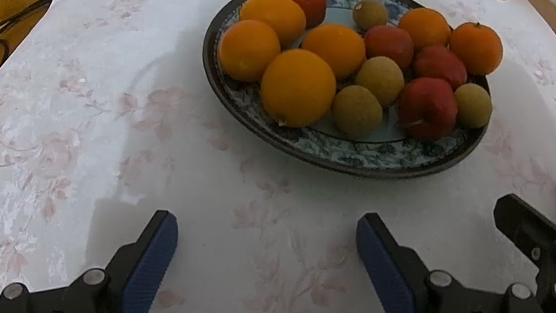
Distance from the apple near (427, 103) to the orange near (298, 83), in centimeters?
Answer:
About 5.9 centimeters, straight-line.
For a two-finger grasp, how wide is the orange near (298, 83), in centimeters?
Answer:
3.4 centimeters wide.
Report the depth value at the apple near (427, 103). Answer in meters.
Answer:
Approximately 0.121 meters.
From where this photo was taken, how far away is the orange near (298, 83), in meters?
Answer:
I'd estimate 0.125 meters.
